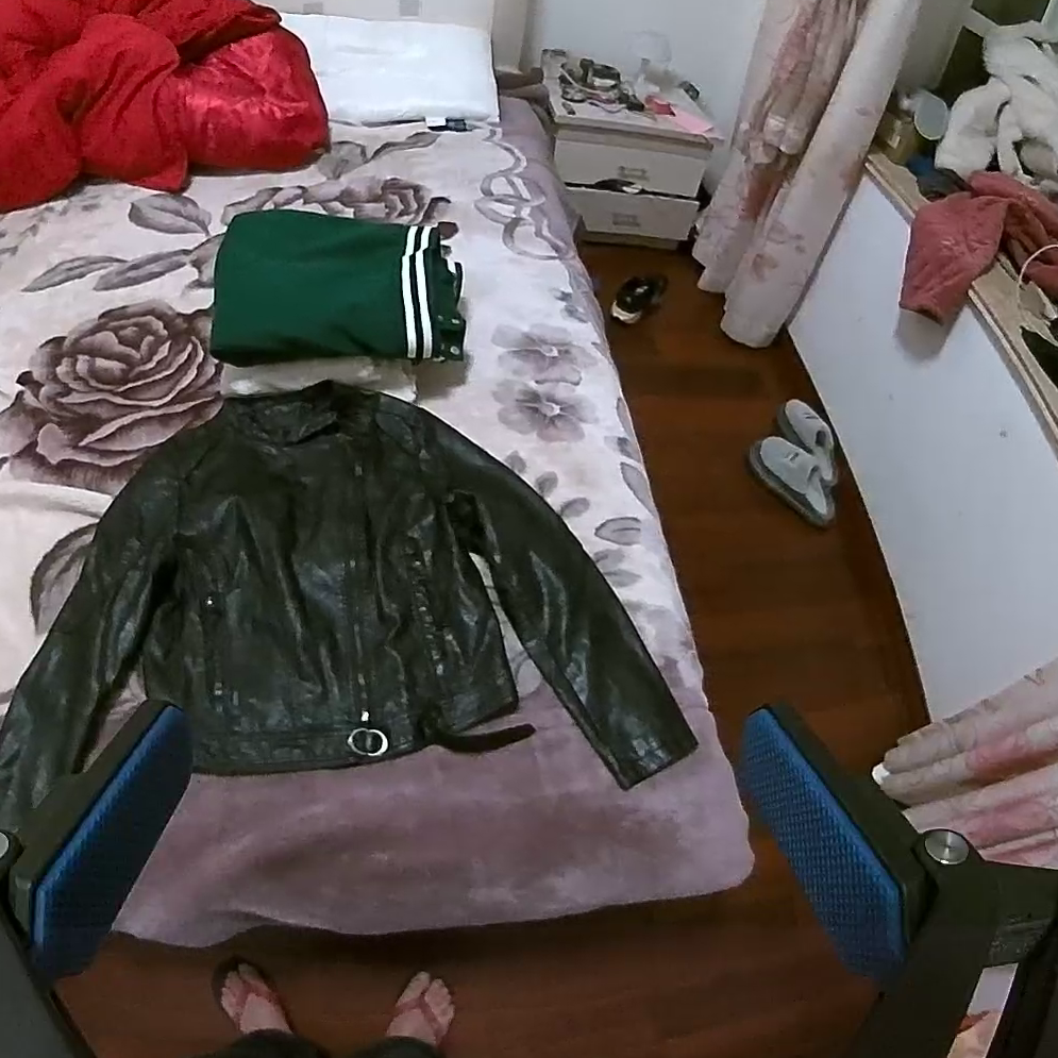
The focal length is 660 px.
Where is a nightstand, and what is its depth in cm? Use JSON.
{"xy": [628, 166], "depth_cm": 168.5}
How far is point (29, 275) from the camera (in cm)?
108.6
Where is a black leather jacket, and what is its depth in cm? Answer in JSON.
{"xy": [286, 569], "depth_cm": 73.6}
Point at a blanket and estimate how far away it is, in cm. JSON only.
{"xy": [114, 70], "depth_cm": 103.5}
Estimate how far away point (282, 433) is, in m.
0.845
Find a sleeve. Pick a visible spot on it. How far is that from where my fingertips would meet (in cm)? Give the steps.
Where the fingertips would meet: pixel (471, 690), depth ≈ 12.9 cm
Sleeve: pixel (564, 608), depth ≈ 72.6 cm
Ahead = object depth − fingertip depth = 72.6 − 12.9 = 59.7 cm
Right of the fingertips ≈ 10.9 cm
Down from the fingertips ≈ 7.5 cm
Straight-line distance = √(ahead² + right² + down²) = √(59.7² + 10.9² + 7.5²) = 61.1 cm
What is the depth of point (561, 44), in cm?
159.7
